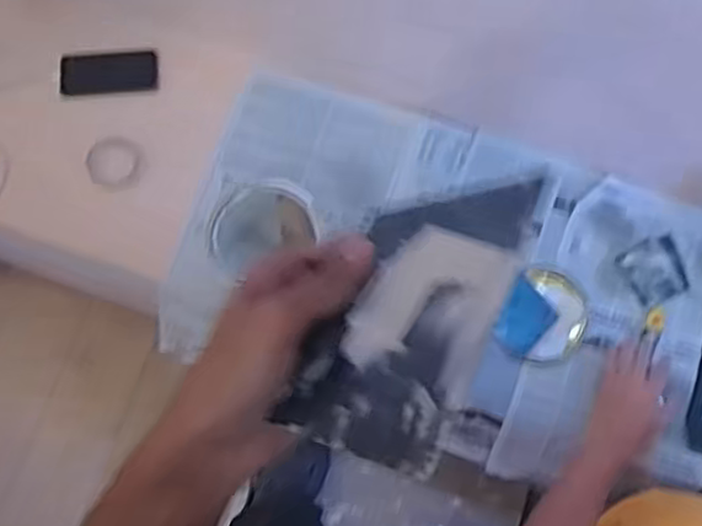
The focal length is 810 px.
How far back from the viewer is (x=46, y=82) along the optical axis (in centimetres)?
141.4

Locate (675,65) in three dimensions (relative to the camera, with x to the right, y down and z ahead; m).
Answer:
(0.509, -0.310, 1.262)

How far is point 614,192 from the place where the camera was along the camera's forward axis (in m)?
1.317

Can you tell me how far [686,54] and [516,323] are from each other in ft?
1.626

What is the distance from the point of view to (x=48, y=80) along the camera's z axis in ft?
4.605

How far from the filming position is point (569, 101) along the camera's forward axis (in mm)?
1315

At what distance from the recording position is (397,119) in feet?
4.472

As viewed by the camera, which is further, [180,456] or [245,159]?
[245,159]

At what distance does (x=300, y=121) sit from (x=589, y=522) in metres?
0.779

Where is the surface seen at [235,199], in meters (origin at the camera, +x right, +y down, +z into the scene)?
(-0.161, -0.088, 1.131)

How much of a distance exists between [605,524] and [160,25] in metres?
1.071

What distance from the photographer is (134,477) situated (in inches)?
14.43

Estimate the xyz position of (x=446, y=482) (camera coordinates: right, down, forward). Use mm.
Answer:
(173, 395, 1456)

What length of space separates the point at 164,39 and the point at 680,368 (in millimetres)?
1011

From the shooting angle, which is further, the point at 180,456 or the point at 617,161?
the point at 617,161

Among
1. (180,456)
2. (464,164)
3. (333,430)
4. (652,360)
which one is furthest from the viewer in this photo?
(464,164)

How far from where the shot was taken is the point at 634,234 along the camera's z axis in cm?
130.4

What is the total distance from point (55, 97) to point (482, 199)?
4.005 ft

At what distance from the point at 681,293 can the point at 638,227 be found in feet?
0.404

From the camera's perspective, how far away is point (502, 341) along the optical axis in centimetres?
125.5

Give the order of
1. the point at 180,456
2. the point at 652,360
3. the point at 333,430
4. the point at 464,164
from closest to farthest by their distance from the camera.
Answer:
the point at 333,430 < the point at 180,456 < the point at 652,360 < the point at 464,164

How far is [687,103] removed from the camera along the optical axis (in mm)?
1265
